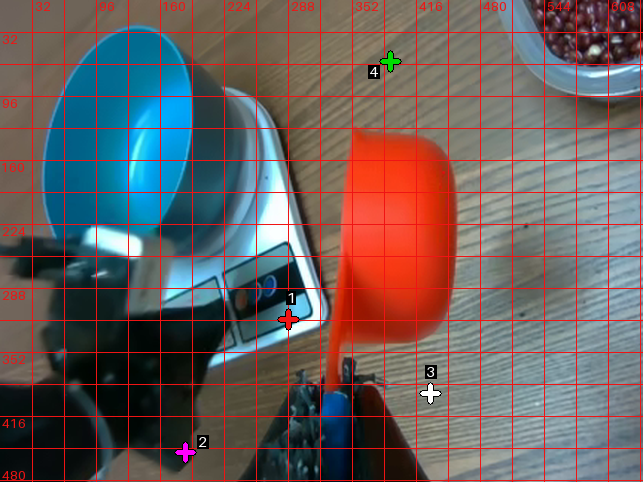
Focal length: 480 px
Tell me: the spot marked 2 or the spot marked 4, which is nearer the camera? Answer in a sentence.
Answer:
Of the spot marked 2 and the spot marked 4, the camera is closer to the spot marked 2.
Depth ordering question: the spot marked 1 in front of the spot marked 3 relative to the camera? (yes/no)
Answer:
No.
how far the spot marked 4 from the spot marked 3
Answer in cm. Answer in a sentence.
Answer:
Between the spot marked 4 and the spot marked 3, the distance is 22.7 cm.
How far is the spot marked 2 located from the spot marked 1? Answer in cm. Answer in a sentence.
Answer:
From the spot marked 2 to the spot marked 1 it is 10.8 cm.
